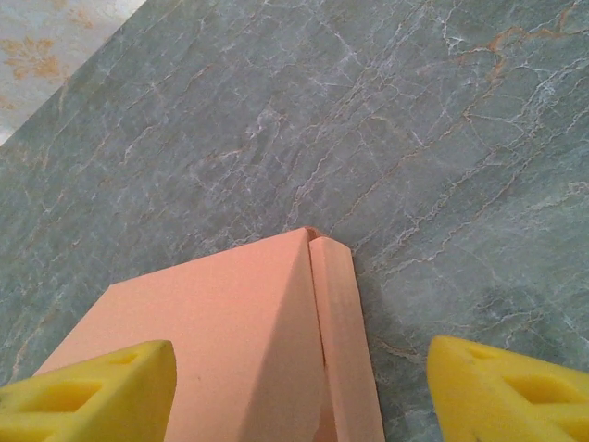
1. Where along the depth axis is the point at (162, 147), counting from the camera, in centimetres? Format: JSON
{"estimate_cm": 29.2}
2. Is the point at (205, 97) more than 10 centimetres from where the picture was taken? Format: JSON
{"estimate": true}
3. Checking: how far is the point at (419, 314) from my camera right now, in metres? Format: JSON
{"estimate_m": 0.172}
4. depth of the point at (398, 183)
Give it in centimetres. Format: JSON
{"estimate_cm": 19.1}
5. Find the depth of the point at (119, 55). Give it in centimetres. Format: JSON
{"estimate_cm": 35.8}
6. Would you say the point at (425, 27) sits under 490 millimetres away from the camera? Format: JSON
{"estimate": true}
